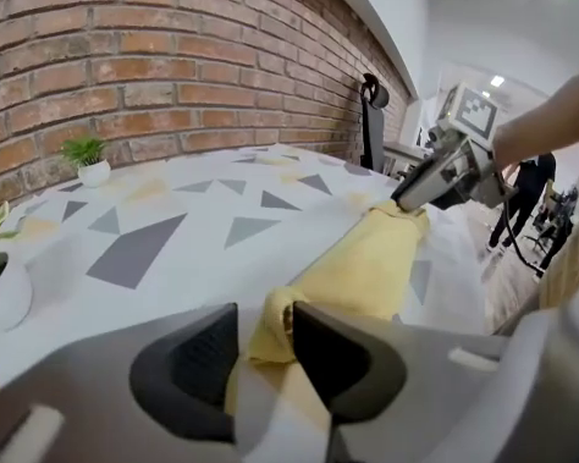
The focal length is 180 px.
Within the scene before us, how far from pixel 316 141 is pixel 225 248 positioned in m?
0.79

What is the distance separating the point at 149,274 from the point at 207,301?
58 mm

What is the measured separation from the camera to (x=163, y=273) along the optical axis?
0.13 m

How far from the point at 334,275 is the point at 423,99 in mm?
2988

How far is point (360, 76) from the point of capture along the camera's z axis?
0.82 m

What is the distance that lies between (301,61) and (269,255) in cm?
70.9

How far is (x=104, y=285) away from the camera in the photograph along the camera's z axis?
0.10 m

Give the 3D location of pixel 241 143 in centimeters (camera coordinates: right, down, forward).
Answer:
(-14.4, -26.9, 50.7)

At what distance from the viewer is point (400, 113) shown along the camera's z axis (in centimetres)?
175.0

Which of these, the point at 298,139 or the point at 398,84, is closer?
the point at 298,139

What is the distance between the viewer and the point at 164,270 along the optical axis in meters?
0.13

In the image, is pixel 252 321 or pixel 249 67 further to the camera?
pixel 249 67

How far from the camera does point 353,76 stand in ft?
2.54

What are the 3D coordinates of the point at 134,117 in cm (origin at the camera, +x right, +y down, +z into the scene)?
(-32.0, -23.6, 26.0)

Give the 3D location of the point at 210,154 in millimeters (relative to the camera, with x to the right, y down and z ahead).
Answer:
(-207, -204, 430)

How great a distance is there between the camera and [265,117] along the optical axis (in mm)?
525

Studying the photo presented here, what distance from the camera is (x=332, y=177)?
1.282 feet

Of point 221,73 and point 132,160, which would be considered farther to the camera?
point 221,73

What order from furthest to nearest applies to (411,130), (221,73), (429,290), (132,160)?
(411,130) > (221,73) > (132,160) > (429,290)

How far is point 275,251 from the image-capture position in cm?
17.8

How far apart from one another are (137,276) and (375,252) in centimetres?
20.7

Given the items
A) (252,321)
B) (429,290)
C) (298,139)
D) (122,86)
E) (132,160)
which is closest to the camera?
(252,321)

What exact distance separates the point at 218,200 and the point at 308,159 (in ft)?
1.12
